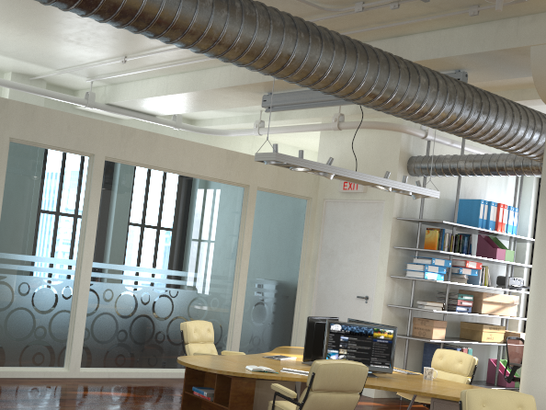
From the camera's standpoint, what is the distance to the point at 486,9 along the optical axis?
26.3 feet

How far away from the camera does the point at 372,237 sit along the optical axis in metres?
13.2

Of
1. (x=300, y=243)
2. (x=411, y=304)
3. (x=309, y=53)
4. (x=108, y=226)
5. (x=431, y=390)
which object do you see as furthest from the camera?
(x=300, y=243)

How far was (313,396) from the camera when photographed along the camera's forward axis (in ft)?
24.4

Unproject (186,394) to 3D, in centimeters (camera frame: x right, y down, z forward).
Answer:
(-92, 202, 856)

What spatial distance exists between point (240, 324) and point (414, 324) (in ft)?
8.78

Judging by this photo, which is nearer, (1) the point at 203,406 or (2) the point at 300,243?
(1) the point at 203,406

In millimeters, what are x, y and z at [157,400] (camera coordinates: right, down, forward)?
(-1413, 2404, 9872)

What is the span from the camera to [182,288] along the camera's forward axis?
12.1m

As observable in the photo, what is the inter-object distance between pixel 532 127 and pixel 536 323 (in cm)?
220

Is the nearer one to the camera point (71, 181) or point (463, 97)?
point (463, 97)

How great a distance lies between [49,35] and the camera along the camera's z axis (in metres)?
10.3

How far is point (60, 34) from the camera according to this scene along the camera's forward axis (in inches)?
402

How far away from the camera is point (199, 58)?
1089 cm

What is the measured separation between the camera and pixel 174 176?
39.1ft

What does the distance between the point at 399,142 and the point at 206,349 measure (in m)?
4.88

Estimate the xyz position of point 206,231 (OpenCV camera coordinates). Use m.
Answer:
(-1.02, 0.40, 12.38)

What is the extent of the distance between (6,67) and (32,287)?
13.3 ft

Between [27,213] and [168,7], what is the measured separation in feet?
17.5

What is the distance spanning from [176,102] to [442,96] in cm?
548

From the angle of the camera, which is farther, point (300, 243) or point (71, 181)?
point (300, 243)

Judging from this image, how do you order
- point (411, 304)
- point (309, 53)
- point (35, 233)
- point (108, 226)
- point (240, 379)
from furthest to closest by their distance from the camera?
point (411, 304) → point (108, 226) → point (35, 233) → point (240, 379) → point (309, 53)

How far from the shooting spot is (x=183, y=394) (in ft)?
28.0
